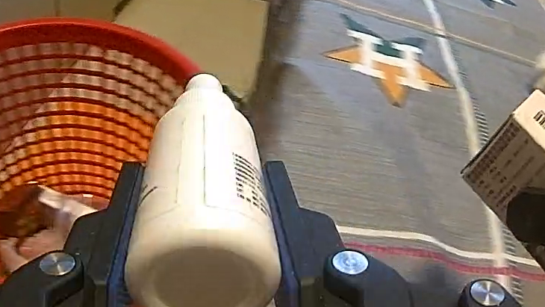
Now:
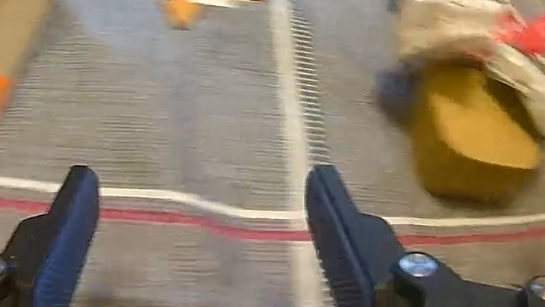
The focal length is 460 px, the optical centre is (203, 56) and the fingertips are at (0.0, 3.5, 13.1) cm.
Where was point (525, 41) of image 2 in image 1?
out of view
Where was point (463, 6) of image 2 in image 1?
out of view
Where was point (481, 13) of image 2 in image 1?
out of view
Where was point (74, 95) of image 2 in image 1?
[330, 152]
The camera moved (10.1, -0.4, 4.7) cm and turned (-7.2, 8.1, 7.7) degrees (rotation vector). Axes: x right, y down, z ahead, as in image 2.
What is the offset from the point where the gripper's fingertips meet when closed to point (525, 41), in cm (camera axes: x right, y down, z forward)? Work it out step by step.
Match in image 1: out of view, so can't triangulate
Depth ≈ 22.6 cm
Right of the camera ≈ 19.3 cm
Down from the camera ≈ -0.9 cm
Offset = (right, down, depth) - fingertips = (19.3, -0.9, 22.6) - (0.0, 3.5, 13.1) = (19.3, -4.4, 9.5) cm
Between the fingers? no
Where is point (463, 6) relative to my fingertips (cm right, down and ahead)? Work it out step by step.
Match in image 1: out of view, so can't triangulate
Depth ≈ 19.6 cm
Right of the camera ≈ 12.6 cm
Down from the camera ≈ -2.4 cm
Offset = (right, down, depth) - fingertips = (12.6, -2.4, 19.6) - (0.0, 3.5, 13.1) = (12.6, -5.9, 6.5) cm
Between the fingers? no
